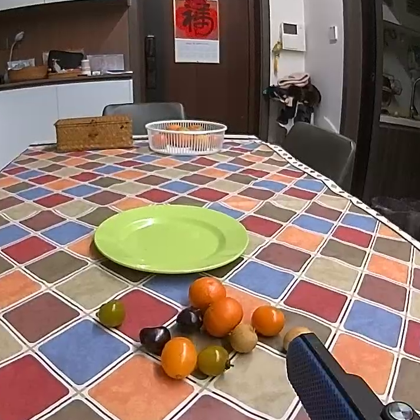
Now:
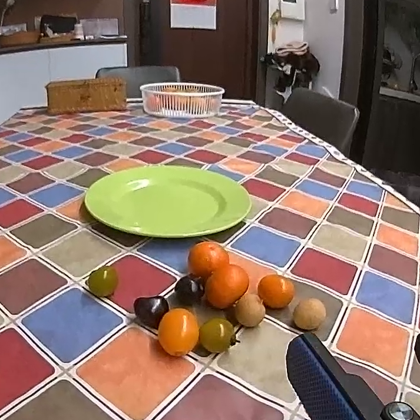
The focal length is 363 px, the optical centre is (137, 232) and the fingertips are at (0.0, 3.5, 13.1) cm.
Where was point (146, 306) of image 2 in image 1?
[151, 335]
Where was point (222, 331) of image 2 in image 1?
[218, 356]
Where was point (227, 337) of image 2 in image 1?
[222, 362]
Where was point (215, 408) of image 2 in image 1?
out of view
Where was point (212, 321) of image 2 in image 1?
[209, 348]
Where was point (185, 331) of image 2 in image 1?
[185, 356]
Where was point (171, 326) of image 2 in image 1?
[172, 352]
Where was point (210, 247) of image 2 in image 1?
[208, 282]
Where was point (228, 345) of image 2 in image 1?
[224, 369]
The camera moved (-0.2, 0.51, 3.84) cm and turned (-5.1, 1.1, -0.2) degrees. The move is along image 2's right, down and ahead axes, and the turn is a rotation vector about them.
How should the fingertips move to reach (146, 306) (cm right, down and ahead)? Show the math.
In image 1: (151, 335)
Lens distortion: small
Without the rotation = (151, 335) rotated by (5.1, -1.1, 0.2) degrees = (144, 301)
Parallax in y = 301 - 306 = -5 px, too small to triangulate
Depth by eye ≈ 29.1 cm
Right of the camera = (x - centre x) × depth / focal length = (146 - 137) × 29.1 / 363 = 0.7 cm
Down from the camera = (y - centre y) × depth / focal length = (306 - 232) × 29.1 / 363 = 5.9 cm
Offset = (right, down, depth) - fingertips = (0.7, 5.9, 29.1) - (0.0, 3.5, 13.1) = (0.7, 2.4, 16.0) cm
Between the fingers? no
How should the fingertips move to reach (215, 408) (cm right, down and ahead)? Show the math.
In image 1: out of view, so can't triangulate
Depth by eye ≈ 22.4 cm
Right of the camera ≈ 5.3 cm
Down from the camera ≈ 12.1 cm
Offset = (right, down, depth) - fingertips = (5.3, 12.1, 22.4) - (0.0, 3.5, 13.1) = (5.3, 8.6, 9.3) cm
Between the fingers? no
